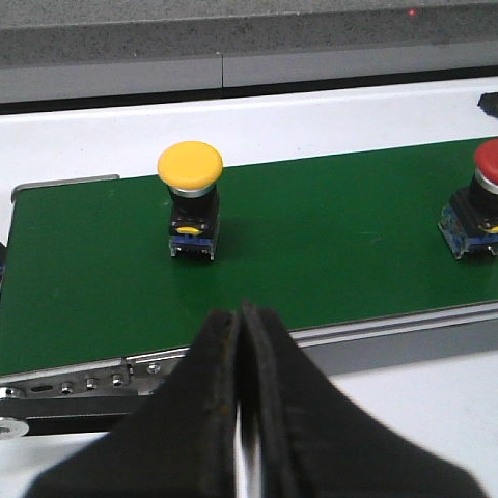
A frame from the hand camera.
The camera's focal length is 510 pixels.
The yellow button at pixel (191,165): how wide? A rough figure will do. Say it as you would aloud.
four centimetres
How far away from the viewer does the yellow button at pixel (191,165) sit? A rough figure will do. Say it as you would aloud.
twenty-eight centimetres
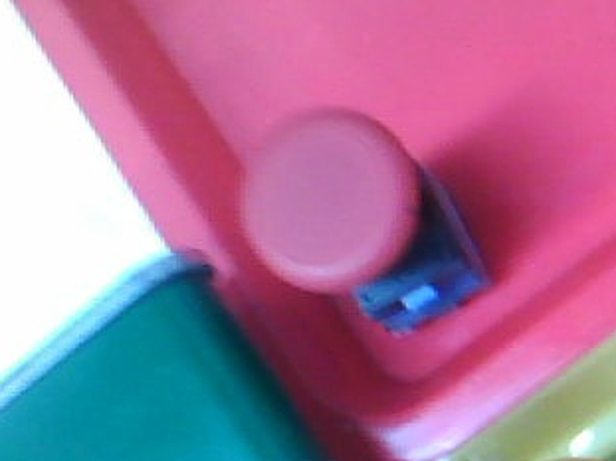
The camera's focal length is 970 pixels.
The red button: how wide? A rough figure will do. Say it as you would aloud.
four centimetres
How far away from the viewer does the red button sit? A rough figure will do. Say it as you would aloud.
twenty centimetres
